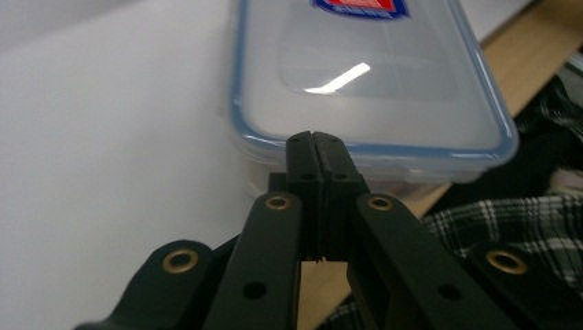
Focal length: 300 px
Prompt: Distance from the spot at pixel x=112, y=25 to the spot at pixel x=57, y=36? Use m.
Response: 0.035 m

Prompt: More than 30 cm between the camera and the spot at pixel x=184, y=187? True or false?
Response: false

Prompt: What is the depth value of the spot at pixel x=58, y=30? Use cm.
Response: 20.5 cm

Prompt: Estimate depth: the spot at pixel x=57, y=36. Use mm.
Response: 203 mm

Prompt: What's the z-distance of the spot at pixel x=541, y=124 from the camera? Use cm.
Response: 26.9 cm

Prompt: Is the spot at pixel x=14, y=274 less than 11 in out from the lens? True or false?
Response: true

